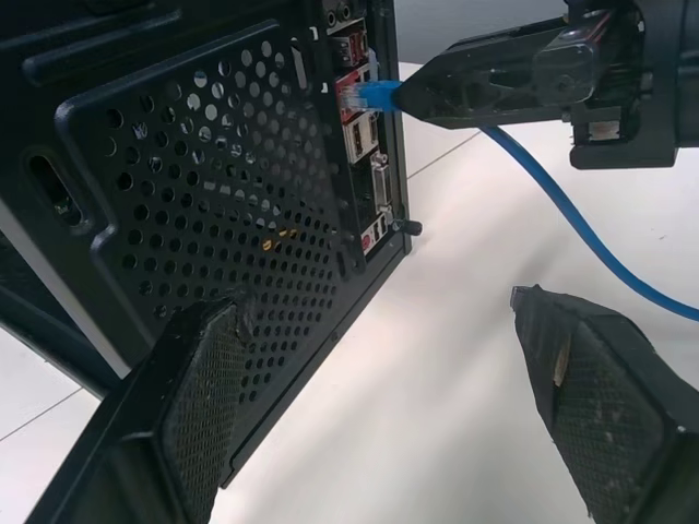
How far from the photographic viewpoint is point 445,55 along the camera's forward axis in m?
0.15

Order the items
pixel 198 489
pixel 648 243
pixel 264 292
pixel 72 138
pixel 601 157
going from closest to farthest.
pixel 198 489 < pixel 72 138 < pixel 601 157 < pixel 264 292 < pixel 648 243

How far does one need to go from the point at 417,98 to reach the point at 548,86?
0.228ft

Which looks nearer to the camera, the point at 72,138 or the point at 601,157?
the point at 72,138

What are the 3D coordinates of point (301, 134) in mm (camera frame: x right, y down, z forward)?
(-20, -54, 178)

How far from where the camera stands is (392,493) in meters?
0.18

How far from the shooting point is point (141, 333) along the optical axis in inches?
5.41

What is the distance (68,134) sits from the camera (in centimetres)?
10.6

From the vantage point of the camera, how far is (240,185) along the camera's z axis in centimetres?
15.7

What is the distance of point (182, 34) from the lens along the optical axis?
4.93 inches

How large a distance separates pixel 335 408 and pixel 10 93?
0.18m

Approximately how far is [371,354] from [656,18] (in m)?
0.19

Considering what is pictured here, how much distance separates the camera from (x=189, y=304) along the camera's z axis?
151mm

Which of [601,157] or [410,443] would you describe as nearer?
[601,157]

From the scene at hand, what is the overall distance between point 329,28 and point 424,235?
0.561 ft

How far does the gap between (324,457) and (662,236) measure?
0.25 m

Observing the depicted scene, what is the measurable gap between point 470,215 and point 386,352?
0.14m

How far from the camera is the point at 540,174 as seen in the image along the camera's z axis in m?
0.17

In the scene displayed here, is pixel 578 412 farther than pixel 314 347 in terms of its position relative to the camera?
No

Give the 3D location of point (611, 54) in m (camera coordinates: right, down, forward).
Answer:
(0.069, -0.055, 0.111)

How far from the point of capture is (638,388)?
0.201 ft

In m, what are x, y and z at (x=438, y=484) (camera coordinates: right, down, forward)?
(0.038, 0.095, 0.183)

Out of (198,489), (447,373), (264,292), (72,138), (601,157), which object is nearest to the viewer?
(198,489)
